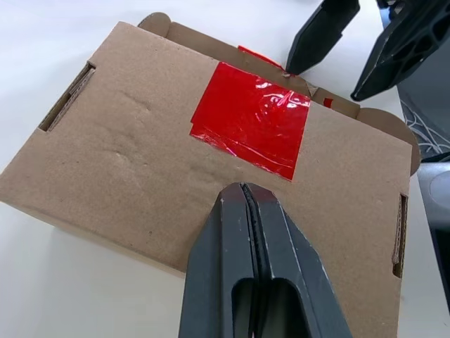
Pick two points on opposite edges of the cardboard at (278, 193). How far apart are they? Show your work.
Physical size: about 14.4 cm
Edge pixels: (52, 109), (402, 240)
Size in the image = sqrt((402 - 52)^2 + (240 - 109)^2) = 374 px
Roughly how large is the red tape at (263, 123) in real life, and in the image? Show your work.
Physical size: about 4.5 cm
Edge pixels: (201, 98), (301, 139)
Size in the image = sqrt((301 - 201)^2 + (139 - 98)^2) = 108 px
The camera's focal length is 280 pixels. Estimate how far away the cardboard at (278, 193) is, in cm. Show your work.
Distance = focal length * physical size / size in the image = 280 * 14.4 / 374 = 10.8 cm
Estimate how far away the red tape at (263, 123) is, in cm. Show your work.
Distance = focal length * physical size / size in the image = 280 * 4.5 / 108 = 11.7 cm
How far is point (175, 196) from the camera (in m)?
0.099
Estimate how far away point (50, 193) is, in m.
0.091
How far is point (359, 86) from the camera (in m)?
0.136
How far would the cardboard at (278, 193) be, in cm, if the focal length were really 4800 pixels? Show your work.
Distance = focal length * physical size / size in the image = 4800 * 14.4 / 374 = 184.8 cm
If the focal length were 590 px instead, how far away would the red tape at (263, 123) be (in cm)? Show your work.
Distance = focal length * physical size / size in the image = 590 * 4.5 / 108 = 24.6 cm
